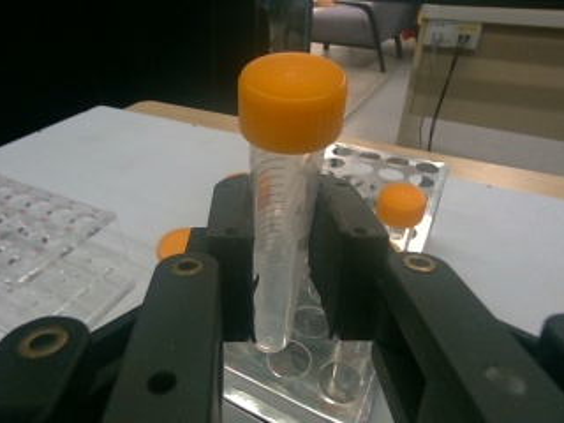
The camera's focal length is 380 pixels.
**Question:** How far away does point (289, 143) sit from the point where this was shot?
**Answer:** About 6.9 cm

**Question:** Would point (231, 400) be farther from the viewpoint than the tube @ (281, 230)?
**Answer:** Yes

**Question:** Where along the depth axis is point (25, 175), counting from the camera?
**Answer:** About 44.4 cm

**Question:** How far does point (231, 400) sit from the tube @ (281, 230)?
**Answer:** About 13.0 cm

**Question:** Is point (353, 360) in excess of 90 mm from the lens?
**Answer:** Yes

